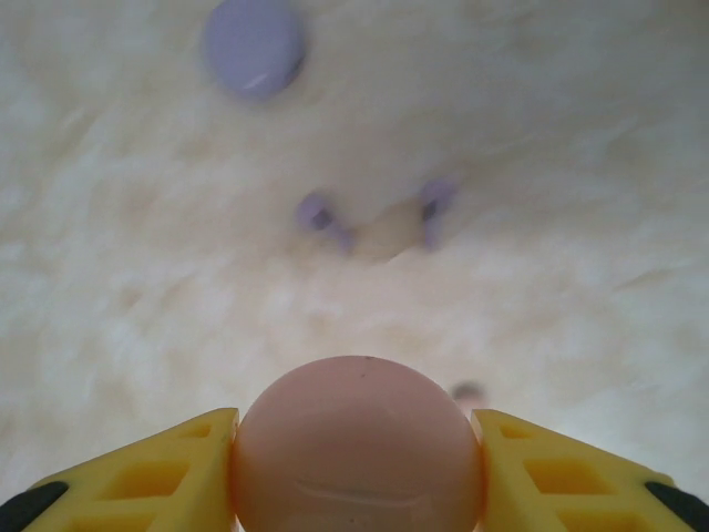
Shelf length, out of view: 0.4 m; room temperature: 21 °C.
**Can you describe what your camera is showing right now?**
Yellow gripper fingers surround a smooth pinkish object above a pale, mottled surface where a few small purple items lie.

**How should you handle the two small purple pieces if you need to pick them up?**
Pinch them gently one at a time, since they are small and could be damaged by a hard squeeze.

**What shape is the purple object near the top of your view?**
Rounded, like a smooth oval.

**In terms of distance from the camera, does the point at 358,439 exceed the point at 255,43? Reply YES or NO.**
NO

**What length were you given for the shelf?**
0.4 m

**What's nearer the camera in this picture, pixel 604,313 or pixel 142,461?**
pixel 142,461

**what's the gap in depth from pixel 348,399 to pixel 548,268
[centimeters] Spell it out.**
twelve centimetres

